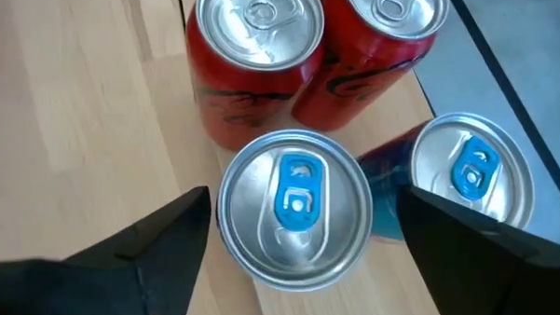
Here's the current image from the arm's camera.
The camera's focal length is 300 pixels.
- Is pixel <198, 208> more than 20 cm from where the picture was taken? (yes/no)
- No
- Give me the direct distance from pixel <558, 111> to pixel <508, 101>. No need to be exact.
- 29 cm
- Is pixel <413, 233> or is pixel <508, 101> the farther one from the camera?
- Pixel <508, 101>
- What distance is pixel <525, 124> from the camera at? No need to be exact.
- 145 cm
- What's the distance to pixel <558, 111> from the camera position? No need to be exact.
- 151 cm
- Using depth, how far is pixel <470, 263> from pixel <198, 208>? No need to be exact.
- 7 cm
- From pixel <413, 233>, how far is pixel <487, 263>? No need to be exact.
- 3 cm
